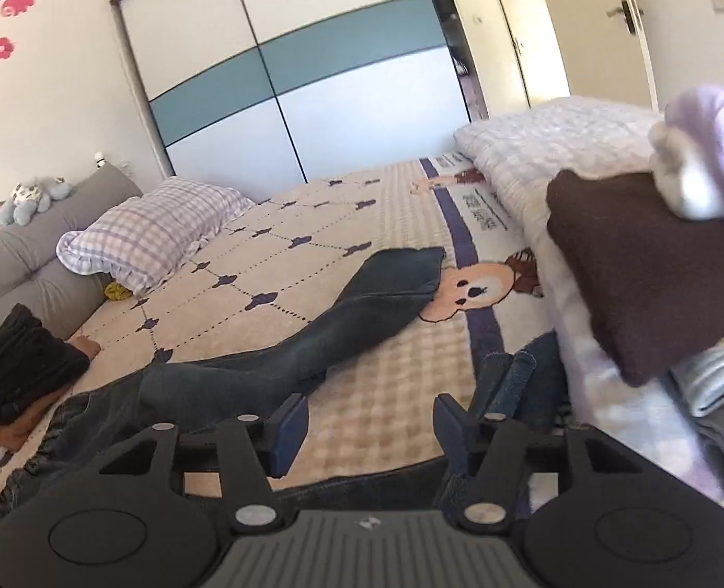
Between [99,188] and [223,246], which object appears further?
[99,188]

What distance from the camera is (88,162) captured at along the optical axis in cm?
139.9

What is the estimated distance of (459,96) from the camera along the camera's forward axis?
1.686m

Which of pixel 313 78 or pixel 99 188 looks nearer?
pixel 99 188

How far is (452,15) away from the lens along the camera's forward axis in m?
1.493

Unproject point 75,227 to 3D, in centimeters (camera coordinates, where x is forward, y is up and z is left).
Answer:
(106.4, 23.9, 99.2)

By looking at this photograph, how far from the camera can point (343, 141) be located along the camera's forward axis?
6.054ft

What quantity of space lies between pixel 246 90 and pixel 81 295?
1325mm

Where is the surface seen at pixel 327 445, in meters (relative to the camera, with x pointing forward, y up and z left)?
(0.324, -0.133, 0.031)

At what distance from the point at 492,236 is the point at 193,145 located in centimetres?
191.1

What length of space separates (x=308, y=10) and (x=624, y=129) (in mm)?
1573

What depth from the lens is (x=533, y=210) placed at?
1.211 feet

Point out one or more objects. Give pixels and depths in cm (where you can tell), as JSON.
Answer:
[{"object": "brown folded garment", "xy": [652, 267], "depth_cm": 15.4}, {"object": "checked pillow", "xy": [150, 235], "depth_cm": 104.9}, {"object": "lilac quilt", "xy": [558, 136]}, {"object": "cream patterned bedspread", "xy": [291, 261], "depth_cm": 78.2}]

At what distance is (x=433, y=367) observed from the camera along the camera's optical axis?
14.53 inches

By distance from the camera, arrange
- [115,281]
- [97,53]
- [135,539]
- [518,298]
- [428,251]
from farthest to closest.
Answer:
[97,53], [115,281], [428,251], [518,298], [135,539]

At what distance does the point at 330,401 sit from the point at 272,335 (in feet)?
0.607

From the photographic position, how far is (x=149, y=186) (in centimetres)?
186.2

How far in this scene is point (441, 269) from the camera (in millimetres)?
533
